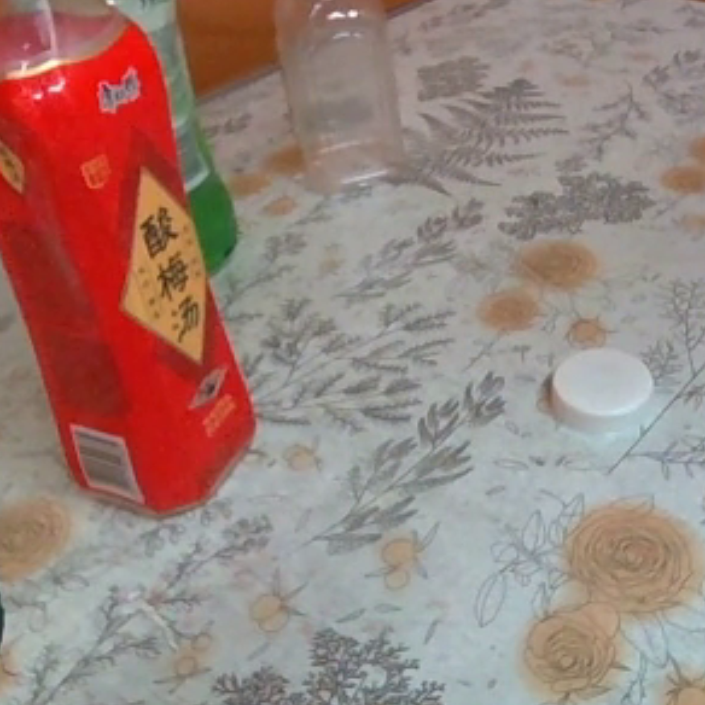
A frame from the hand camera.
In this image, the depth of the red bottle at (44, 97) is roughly 10.1 in.
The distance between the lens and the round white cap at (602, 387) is 14.5 in.
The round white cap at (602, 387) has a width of 1.5 in.
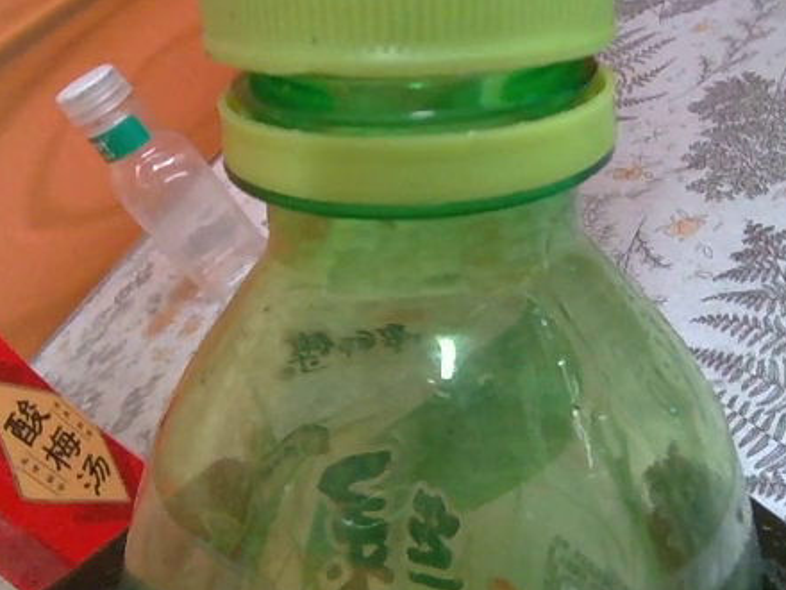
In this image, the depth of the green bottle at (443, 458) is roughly 2.0 in.
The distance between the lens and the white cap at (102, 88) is 16.2 in.
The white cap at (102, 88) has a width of 1.5 in.
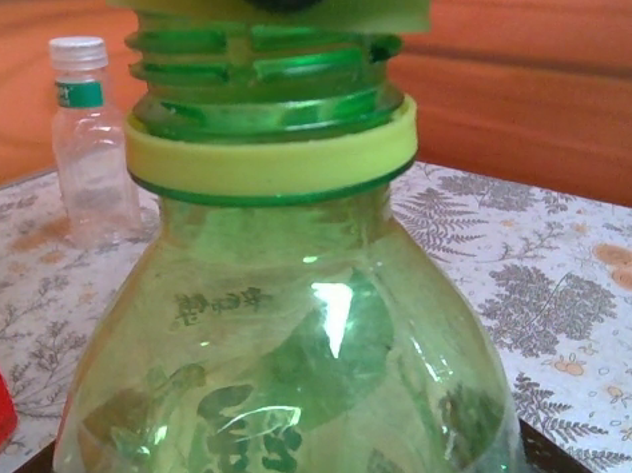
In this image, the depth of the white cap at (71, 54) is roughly 14.7 in.
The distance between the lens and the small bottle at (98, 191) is 16.5 in.
